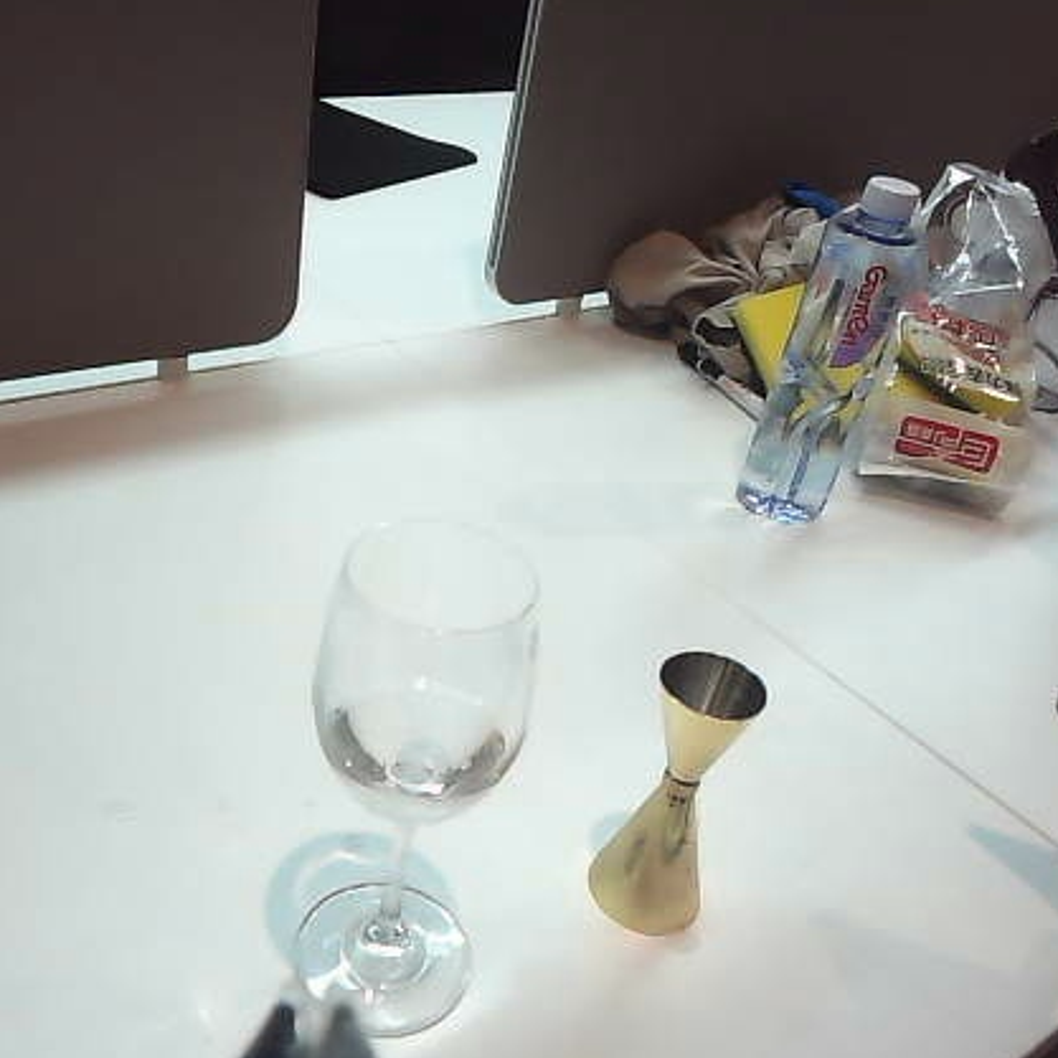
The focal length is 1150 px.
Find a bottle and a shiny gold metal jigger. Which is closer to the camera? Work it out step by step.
Bottle: pixel (871, 265), depth ≈ 71.8 cm
Shiny gold metal jigger: pixel (645, 874), depth ≈ 51.6 cm
Comparison: 51.6 < 71.8
Answer: shiny gold metal jigger
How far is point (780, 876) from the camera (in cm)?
55.9
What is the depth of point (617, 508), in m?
0.82
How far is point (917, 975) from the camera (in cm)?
52.1
